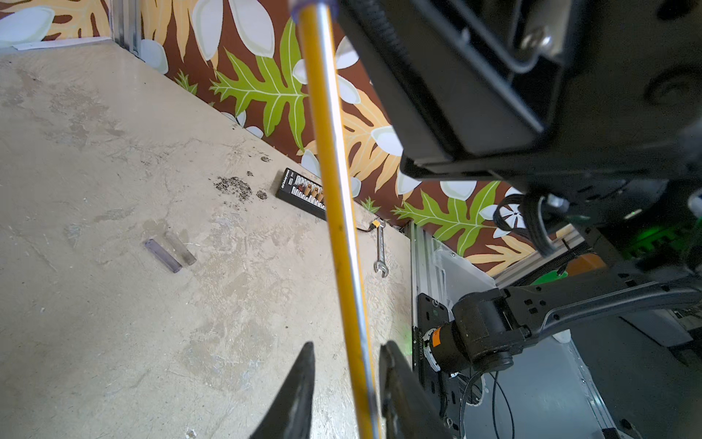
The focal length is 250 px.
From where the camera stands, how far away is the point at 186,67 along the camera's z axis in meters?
0.539

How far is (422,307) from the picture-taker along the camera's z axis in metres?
0.458

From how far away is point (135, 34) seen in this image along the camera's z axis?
0.505 metres

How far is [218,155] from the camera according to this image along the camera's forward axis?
1.405 feet

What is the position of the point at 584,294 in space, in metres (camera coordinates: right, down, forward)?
(0.284, 0.088, 0.297)

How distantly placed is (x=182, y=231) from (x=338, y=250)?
13.15 inches

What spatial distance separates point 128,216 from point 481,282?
724 mm

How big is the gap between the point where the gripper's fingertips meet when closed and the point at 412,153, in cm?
7.8

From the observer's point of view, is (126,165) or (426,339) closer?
(126,165)

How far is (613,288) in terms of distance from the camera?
0.289 metres

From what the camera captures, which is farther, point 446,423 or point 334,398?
point 446,423

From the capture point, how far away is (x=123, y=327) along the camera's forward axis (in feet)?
0.765

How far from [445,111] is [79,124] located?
0.479m

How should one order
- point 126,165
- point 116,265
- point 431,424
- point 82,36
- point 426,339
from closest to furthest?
1. point 431,424
2. point 116,265
3. point 126,165
4. point 426,339
5. point 82,36

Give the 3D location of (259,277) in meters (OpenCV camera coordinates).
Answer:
(-0.123, 0.077, 0.336)

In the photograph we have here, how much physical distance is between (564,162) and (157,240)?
371 millimetres

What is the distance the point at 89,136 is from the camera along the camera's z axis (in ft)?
1.078

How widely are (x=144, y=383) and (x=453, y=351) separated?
37.2 centimetres

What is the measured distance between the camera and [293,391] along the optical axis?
0.227ft

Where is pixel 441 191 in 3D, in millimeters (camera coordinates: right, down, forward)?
(217, -57, 577)

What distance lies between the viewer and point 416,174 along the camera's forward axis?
0.425 feet

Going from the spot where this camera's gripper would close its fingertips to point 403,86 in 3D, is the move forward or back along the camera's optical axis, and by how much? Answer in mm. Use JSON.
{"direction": "back", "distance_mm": 22}

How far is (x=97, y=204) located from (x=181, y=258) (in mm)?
109

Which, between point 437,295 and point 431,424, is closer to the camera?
point 431,424

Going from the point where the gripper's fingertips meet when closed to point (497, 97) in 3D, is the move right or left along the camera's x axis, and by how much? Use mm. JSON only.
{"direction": "right", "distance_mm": 36}

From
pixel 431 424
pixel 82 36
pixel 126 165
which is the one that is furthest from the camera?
pixel 82 36

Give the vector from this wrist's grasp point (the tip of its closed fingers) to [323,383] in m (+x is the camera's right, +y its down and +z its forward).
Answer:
(-0.031, 0.138, 0.203)
